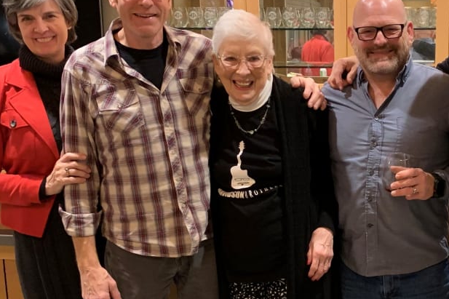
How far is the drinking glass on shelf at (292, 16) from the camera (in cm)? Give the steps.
Edge pixels: (291, 7), (291, 28)
Real span ≈ 15.4 cm
Apparent span = 28 − 7 = 21 px
Focal length ≈ 590 px
Distance from the camera = focal length × real span / apparent span = 590 × 15.4 / 21 = 432.7 cm
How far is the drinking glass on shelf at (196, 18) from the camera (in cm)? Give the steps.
Edge pixels: (195, 6), (195, 28)
Real span ≈ 15.0 cm
Apparent span = 28 − 6 = 22 px
Distance from the camera = focal length × real span / apparent span = 590 × 15.0 / 22 = 402.3 cm
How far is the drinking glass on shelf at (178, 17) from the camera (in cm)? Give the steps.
Edge pixels: (179, 6), (179, 27)
Real span ≈ 14.9 cm
Apparent span = 27 − 6 = 21 px
Distance from the camera = focal length × real span / apparent span = 590 × 14.9 / 21 = 418.6 cm
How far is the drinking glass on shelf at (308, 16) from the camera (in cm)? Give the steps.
Edge pixels: (307, 7), (307, 28)
Real span ≈ 15.1 cm
Apparent span = 28 − 7 = 21 px
Distance from the camera = focal length × real span / apparent span = 590 × 15.1 / 21 = 424.2 cm
